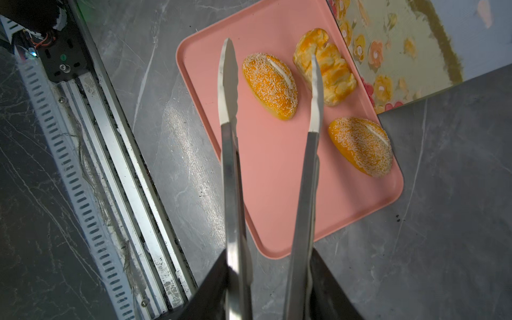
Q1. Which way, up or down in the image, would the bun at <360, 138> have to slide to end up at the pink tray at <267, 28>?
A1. up

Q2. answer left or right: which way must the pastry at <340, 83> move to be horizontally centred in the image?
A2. left

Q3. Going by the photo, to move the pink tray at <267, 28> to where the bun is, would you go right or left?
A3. right

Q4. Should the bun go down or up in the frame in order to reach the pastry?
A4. up

